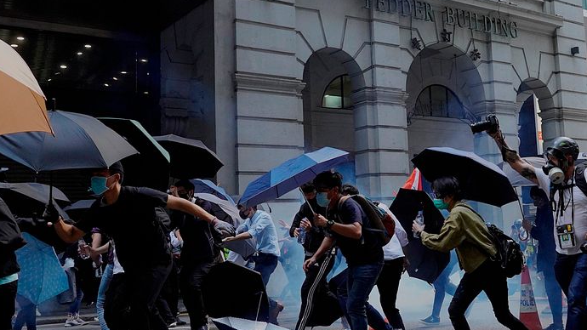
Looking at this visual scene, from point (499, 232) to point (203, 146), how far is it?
399 centimetres

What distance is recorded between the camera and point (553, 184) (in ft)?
20.5

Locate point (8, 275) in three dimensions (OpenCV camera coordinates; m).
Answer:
(-2.13, 0.82, 5.30)

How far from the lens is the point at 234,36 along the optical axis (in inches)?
590

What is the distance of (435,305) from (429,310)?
1.72 m

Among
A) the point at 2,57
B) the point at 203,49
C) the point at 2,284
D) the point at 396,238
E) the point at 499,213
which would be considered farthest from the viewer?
the point at 499,213

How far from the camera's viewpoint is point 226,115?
14.7m

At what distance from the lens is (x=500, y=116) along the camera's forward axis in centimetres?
1945

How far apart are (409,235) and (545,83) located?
551 inches

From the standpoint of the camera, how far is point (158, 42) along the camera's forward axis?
17.1 meters

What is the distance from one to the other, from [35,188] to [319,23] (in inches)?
395

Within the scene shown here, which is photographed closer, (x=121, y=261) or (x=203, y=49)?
(x=121, y=261)

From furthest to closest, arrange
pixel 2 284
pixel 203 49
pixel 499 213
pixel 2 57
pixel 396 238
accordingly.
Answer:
pixel 499 213 → pixel 203 49 → pixel 396 238 → pixel 2 284 → pixel 2 57

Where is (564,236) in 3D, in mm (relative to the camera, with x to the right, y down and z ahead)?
(2401, 637, 6114)

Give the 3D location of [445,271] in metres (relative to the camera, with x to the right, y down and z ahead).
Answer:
(2.25, 1.58, 10.27)

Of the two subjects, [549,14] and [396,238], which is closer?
[396,238]

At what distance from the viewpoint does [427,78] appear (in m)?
23.4

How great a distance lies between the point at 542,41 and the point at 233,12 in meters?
10.8

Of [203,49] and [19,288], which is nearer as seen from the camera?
[19,288]

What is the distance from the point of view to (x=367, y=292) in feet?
20.9

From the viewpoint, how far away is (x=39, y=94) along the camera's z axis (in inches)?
189

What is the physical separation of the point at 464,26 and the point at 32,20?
11049 millimetres

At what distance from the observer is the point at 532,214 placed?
14.7 m
